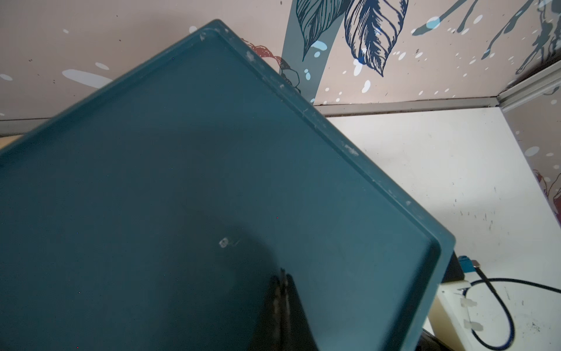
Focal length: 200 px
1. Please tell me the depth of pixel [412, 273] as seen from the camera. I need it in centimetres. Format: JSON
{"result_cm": 11.0}
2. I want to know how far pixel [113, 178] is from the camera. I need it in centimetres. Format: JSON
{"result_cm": 9.8}
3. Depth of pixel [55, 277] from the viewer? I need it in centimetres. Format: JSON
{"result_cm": 8.4}
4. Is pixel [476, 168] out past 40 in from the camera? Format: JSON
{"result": false}
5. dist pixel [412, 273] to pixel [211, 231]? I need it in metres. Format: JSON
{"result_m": 0.113}
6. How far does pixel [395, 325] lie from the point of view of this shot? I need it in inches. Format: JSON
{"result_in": 4.0}
